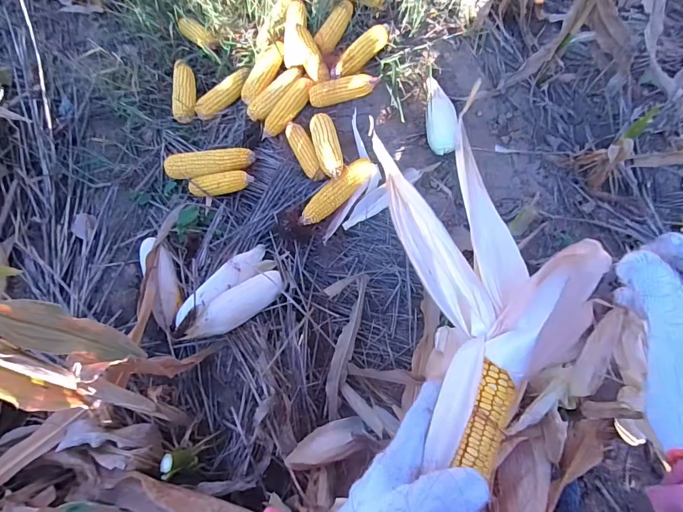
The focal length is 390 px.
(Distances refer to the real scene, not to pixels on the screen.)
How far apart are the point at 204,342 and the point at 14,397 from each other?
307mm

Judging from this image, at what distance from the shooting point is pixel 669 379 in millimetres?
241

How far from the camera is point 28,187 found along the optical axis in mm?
840

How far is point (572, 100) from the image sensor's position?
101.3 centimetres

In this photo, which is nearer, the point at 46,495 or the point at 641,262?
the point at 641,262

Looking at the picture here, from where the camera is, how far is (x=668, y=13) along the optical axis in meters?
1.18

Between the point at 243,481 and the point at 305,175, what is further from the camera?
the point at 305,175

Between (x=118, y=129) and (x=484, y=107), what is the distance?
89.5 cm

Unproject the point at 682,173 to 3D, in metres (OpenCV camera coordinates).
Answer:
(0.832, -0.200, 0.952)

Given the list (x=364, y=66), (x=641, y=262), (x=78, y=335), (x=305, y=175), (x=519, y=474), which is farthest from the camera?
(x=364, y=66)

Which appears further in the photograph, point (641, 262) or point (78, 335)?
point (78, 335)

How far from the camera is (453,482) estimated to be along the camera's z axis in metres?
0.26

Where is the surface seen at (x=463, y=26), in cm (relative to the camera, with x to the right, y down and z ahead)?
(33.2, -62.4, 106.0)

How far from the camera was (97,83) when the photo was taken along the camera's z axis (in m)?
0.95

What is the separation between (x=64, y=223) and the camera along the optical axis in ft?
2.77

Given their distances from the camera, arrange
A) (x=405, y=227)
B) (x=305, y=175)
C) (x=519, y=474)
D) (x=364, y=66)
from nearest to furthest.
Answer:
1. (x=405, y=227)
2. (x=519, y=474)
3. (x=305, y=175)
4. (x=364, y=66)

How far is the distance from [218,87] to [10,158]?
0.48 metres

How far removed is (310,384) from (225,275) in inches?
10.41

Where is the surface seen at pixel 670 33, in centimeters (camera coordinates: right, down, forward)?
(96.4, -65.3, 114.3)

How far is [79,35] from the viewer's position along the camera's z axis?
1.15 m

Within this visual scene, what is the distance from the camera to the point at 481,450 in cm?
28.7

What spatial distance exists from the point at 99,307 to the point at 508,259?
30.28 inches

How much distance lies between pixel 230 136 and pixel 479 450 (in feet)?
2.93
